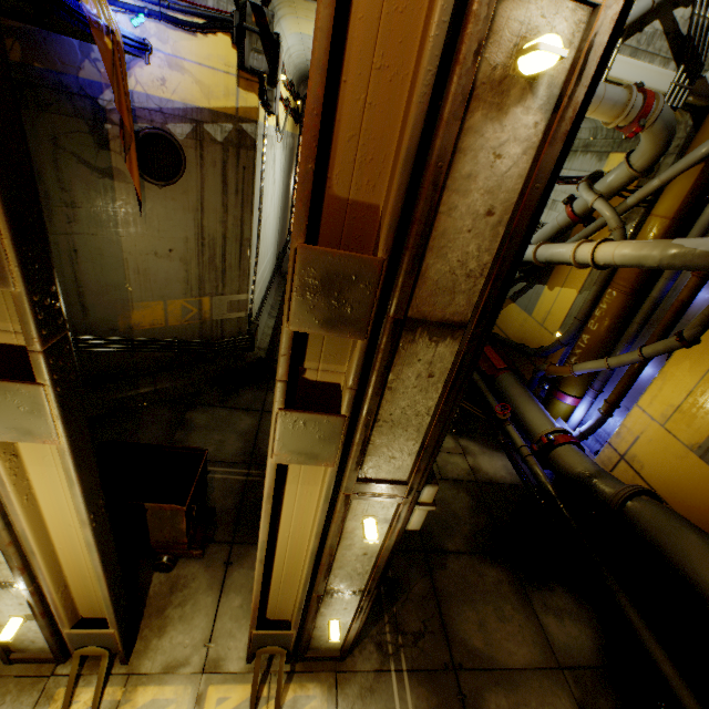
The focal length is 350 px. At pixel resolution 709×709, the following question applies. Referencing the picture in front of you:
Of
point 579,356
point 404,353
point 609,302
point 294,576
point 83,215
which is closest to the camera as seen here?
point 404,353

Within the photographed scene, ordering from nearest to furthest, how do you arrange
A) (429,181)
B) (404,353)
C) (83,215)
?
(429,181) → (404,353) → (83,215)

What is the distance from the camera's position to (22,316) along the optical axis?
1.81 meters

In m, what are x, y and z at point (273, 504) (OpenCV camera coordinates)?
(-0.68, 1.25, 2.95)

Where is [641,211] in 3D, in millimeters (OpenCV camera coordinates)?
(6247, -3117, 7703)

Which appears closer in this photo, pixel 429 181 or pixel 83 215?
pixel 429 181

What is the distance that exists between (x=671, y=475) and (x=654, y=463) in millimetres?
355

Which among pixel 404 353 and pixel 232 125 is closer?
pixel 404 353

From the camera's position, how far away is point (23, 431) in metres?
2.16

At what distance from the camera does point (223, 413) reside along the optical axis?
24.5 ft

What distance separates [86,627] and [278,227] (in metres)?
11.8

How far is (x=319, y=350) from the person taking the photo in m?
2.24

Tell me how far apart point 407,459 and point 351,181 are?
75.8 inches

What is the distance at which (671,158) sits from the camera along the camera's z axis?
7.20 meters

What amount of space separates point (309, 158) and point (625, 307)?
28.5 ft

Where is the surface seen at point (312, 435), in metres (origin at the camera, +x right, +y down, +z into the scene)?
(-0.28, 0.54, 2.35)

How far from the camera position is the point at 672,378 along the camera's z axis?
6.62 metres

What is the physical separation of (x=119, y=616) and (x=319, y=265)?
4042 millimetres

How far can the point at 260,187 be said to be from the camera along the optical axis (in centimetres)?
750

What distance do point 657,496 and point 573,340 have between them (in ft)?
14.2

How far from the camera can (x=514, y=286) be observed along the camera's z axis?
12000 mm

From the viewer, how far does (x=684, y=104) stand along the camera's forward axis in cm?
672

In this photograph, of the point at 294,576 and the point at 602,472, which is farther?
the point at 602,472
